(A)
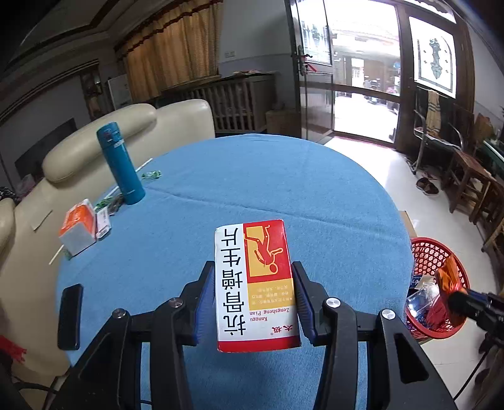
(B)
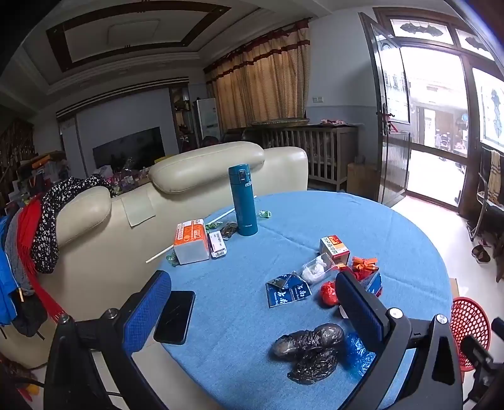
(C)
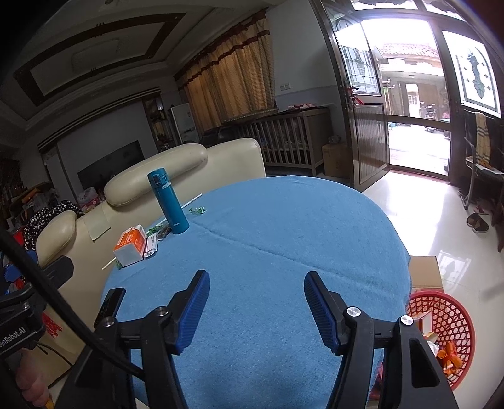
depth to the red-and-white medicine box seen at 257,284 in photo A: 10.5 centimeters.
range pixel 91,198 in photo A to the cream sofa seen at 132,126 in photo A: 31.4 centimeters.
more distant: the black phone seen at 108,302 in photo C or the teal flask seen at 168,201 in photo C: The teal flask.
